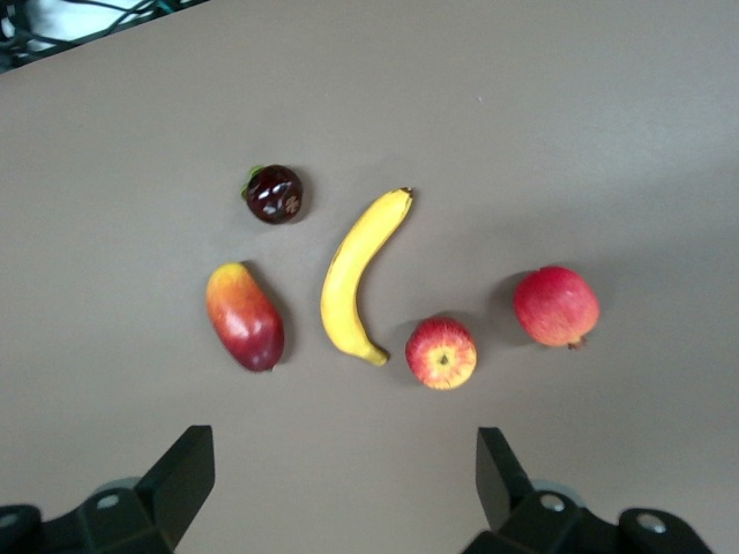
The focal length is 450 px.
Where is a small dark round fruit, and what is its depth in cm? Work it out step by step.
Location: (273, 191)
Edges: (260, 219), (288, 168)
Size in pixels = √((288 - 260)² + (219 - 168)²) = 58 px
Physical size ≈ 5.8 cm
Distance from the camera = focal length × physical size / size in pixels = 450 × 5.8 / 58 = 45.0 cm
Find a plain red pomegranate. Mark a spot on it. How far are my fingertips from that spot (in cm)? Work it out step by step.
Where the fingertips would meet: at (345, 451), depth ≈ 16.4 cm
Plain red pomegranate: at (555, 305), depth ≈ 41.2 cm
Ahead = object depth - fingertip depth = 41.2 - 16.4 = 24.8 cm
Right of the fingertips ≈ 17.9 cm
Down from the fingertips ≈ -4.1 cm
Total distance = √(ahead² + right² + down²) = √(24.8² + 17.9² + (-4.1)²) = 30.9 cm
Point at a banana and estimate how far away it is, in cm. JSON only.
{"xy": [383, 216], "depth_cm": 45.4}
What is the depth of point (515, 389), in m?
0.494
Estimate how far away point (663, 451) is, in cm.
48.7
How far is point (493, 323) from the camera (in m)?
0.489
